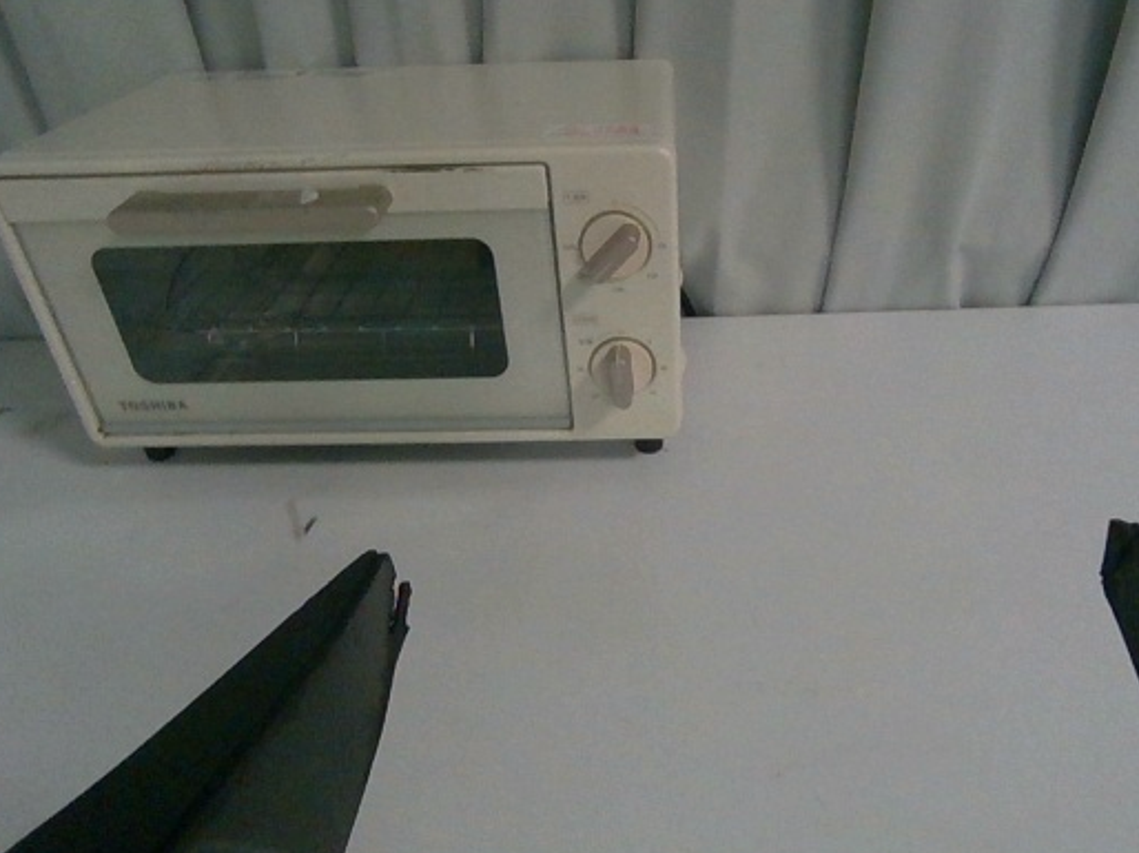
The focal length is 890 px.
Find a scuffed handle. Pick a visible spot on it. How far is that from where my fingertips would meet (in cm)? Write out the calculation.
Where the fingertips would meet: pixel (712, 559), depth ≈ 10.0 cm
Scuffed handle: pixel (315, 211), depth ≈ 41.1 cm
Forward = object depth - fingertip depth = 41.1 - 10.0 = 31.1 cm
Right of the fingertips ≈ -16.1 cm
Down from the fingertips ≈ -9.2 cm
Distance = √(forward² + right² + down²) = √(31.1² + (-16.1)² + (-9.2)²) = 36.2 cm
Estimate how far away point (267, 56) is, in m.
0.555
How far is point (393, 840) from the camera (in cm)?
33.5
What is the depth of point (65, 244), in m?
0.447
